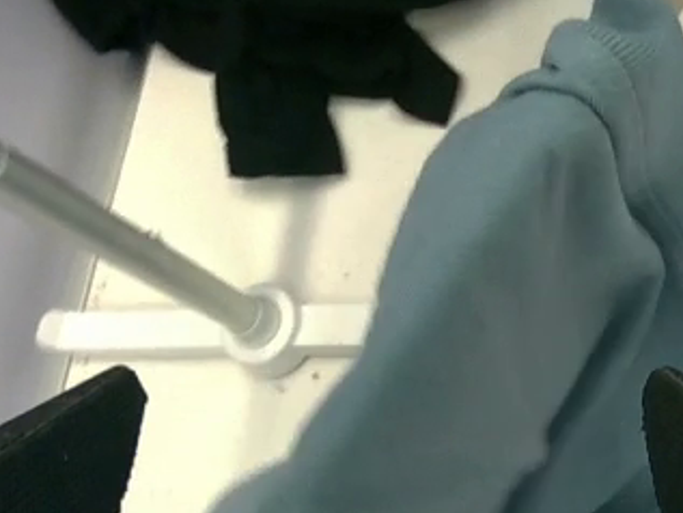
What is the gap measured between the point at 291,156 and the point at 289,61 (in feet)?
0.224

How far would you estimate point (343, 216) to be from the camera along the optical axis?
1.948 ft

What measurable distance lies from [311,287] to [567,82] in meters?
0.434

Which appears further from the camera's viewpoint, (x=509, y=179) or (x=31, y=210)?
(x=31, y=210)

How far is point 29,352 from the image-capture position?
0.670 meters

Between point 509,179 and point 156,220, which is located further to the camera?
point 156,220

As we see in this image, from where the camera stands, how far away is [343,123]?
0.619m

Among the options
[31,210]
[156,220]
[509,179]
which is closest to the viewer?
[509,179]

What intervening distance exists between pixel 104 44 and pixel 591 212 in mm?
616

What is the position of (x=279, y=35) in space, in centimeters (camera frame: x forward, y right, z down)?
(59.8, -4.2, -15.3)

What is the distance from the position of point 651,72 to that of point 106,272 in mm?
563

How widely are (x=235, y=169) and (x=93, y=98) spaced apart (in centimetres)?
18.1

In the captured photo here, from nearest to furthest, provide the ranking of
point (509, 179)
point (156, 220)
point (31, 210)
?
1. point (509, 179)
2. point (31, 210)
3. point (156, 220)

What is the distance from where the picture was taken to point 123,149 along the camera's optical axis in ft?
2.312

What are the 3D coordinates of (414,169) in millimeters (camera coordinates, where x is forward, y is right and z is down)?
(581, 51, -60)

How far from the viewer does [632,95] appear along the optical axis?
163 millimetres

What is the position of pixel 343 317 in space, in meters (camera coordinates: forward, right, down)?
(0.547, 0.002, 0.040)

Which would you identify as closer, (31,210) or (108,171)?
(31,210)

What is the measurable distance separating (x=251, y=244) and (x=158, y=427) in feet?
0.476

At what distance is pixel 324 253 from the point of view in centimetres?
59.1

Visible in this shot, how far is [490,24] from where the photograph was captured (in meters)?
0.593

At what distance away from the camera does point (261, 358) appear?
0.554 m

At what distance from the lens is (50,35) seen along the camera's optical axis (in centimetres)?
68.8
